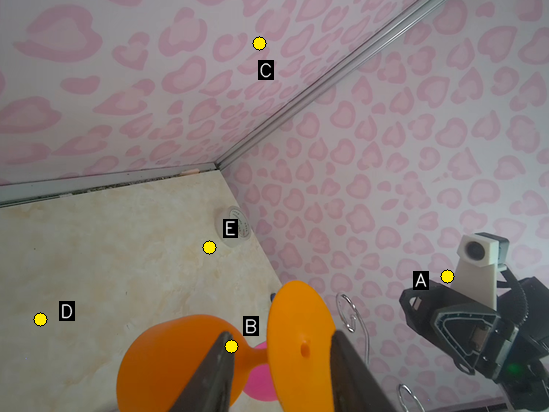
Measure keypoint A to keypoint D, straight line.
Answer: ~89.0 centimeters.
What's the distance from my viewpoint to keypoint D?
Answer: ~30.9 centimeters.
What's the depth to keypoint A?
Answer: ~71.0 centimeters.
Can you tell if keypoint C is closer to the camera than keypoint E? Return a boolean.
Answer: True
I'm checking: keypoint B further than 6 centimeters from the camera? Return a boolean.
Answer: True
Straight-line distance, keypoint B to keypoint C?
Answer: ~42.8 centimeters.
